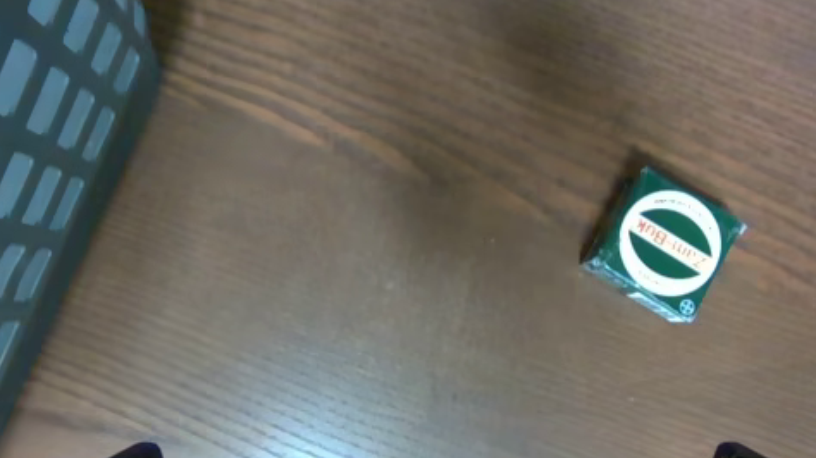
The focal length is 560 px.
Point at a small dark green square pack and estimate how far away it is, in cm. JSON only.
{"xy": [658, 252], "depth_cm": 29.8}
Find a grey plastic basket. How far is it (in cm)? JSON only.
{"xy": [19, 71], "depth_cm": 19.9}
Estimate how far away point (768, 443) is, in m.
0.317
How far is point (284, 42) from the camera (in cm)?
32.7
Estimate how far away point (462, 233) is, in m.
0.321
